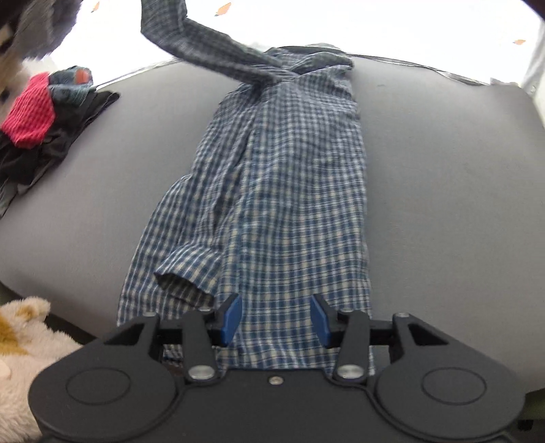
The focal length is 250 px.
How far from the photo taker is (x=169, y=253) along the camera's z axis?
10.81 inches

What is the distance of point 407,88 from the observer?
0.467m

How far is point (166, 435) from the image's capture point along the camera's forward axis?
0.034 metres

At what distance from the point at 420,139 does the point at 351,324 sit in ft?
1.347

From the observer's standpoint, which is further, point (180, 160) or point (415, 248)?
point (180, 160)

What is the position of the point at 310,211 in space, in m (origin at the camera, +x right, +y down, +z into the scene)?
(0.036, -0.029, 0.284)

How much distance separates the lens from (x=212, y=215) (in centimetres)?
28.2

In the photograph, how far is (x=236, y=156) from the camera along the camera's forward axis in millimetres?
316

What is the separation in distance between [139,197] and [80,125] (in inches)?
15.70

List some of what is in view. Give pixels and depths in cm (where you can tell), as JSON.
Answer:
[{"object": "grey table", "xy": [443, 204], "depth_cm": 29.7}, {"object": "plush toy", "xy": [24, 334]}]

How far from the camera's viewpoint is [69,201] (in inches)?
14.07

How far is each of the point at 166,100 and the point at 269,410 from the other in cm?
63.9

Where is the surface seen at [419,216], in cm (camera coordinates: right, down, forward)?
(18.0, -2.6, 28.9)

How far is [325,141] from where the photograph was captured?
0.328m

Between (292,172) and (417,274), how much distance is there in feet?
0.614

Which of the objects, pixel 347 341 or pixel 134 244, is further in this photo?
pixel 134 244

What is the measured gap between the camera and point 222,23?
47.4 centimetres

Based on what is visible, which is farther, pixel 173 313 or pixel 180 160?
pixel 180 160
